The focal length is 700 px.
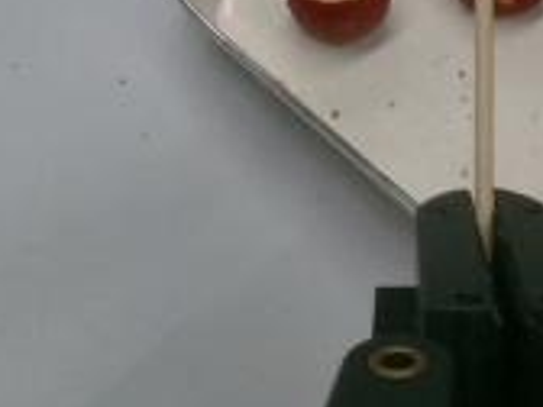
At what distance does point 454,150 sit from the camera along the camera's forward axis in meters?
0.179

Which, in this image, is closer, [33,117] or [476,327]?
[476,327]

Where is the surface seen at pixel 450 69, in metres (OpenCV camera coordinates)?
(0.051, -0.038, 0.195)

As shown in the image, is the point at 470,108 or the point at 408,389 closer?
the point at 408,389

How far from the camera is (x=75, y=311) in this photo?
0.558 feet

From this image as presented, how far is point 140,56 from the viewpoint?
215 mm

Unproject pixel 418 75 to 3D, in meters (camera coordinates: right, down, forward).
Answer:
(0.042, -0.036, 0.195)

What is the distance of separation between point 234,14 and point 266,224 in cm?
7.5

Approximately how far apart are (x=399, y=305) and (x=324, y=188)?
0.097 metres

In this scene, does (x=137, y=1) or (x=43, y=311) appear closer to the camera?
(x=43, y=311)

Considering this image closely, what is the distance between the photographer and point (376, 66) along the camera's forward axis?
7.82 inches

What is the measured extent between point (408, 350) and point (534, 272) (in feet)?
0.060

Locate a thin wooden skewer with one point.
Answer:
[483, 17]

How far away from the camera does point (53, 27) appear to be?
22.6 cm

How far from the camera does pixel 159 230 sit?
0.179 meters

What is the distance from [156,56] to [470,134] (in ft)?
0.309

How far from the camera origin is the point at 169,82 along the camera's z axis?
208 millimetres

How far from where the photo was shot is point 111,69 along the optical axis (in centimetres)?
21.4
